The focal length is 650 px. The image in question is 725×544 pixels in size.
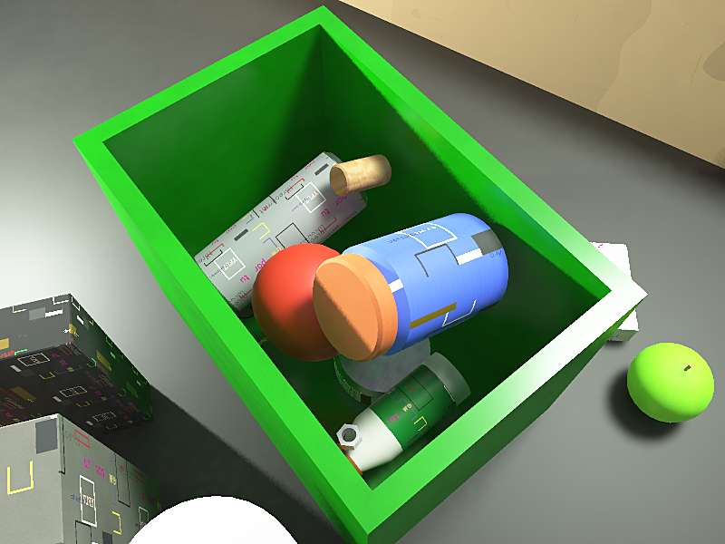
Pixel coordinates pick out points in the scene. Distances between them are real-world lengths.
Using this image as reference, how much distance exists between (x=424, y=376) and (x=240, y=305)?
0.15 m

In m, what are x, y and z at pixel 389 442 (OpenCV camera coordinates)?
(0.020, 0.125, 0.477)

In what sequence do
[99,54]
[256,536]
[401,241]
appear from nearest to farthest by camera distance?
[256,536] → [401,241] → [99,54]

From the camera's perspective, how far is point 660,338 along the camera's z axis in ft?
1.92

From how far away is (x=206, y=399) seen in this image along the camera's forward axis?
0.56m

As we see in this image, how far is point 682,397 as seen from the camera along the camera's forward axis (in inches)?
19.86

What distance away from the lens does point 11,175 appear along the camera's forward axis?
0.67m

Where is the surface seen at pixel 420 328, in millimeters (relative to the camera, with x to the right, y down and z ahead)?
(33, 32, 368)

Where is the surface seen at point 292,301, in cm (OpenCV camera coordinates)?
(-4.4, 1.8, 40.7)

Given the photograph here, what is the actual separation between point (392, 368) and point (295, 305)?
0.15m

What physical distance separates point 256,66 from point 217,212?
14.0 cm

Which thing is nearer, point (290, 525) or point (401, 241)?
point (401, 241)

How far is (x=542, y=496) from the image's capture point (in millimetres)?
521

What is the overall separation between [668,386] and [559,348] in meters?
0.21

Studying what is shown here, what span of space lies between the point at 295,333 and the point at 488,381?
22.2 centimetres

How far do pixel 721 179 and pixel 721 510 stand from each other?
33.6cm

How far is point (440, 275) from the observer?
37.3 cm

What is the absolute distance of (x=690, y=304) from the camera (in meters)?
0.60

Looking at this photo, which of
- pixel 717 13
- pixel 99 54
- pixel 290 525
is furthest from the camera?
pixel 99 54

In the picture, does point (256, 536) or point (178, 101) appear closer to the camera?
point (256, 536)

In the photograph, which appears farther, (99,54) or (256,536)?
(99,54)

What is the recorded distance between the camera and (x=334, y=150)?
1.885 feet

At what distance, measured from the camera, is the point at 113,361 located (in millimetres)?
472
